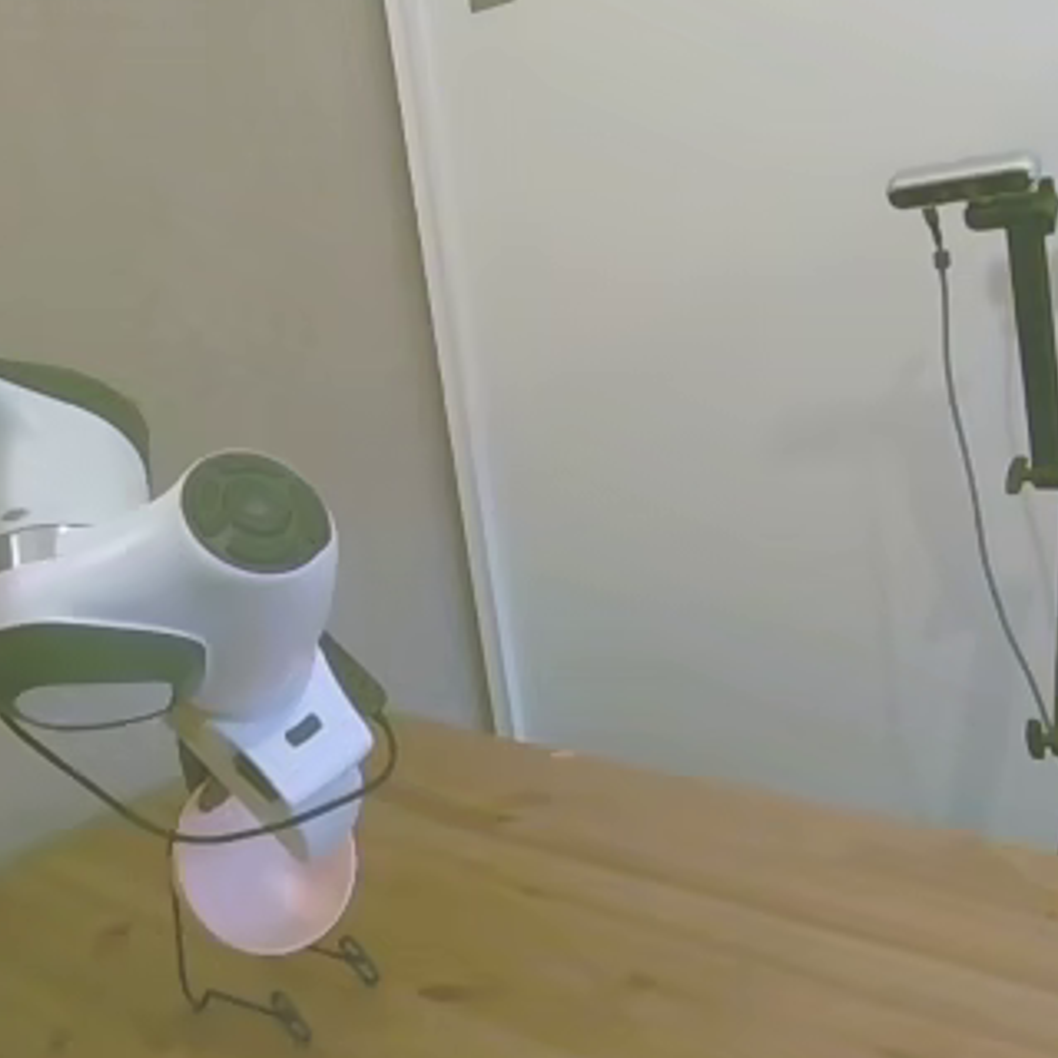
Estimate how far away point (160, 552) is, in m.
0.583
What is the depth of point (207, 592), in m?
0.587
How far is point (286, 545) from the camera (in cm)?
59.4
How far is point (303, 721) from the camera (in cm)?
70.6
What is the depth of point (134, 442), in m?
0.661
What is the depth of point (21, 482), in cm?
60.9
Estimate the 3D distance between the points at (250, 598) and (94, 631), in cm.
7.0
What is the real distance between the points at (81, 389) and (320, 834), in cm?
27.1
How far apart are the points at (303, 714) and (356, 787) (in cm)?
5.9
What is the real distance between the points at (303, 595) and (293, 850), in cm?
21.6
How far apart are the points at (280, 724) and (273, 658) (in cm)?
7.5
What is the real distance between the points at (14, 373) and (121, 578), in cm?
12.8
